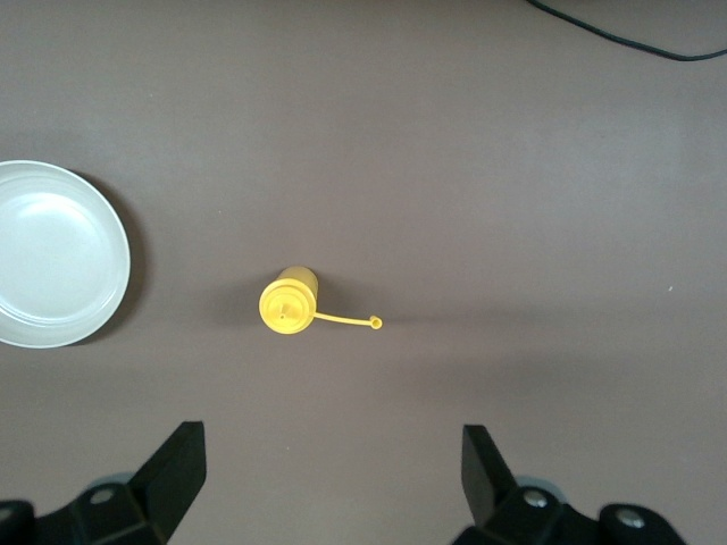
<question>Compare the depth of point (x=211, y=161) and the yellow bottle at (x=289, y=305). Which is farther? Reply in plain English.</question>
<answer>I'd go with point (x=211, y=161).</answer>
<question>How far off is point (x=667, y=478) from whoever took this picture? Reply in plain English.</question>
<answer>The depth is 22.6 inches.</answer>
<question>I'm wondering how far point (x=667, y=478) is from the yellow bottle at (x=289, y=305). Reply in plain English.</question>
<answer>The distance is about 22.2 inches.</answer>
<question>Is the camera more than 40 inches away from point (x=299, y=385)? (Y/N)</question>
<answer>N</answer>
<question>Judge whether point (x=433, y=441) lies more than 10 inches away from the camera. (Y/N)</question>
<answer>Y</answer>
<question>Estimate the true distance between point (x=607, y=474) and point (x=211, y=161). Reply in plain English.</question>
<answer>Looks like 24.5 inches.</answer>
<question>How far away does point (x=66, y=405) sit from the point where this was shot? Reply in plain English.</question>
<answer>The depth is 19.9 inches.</answer>
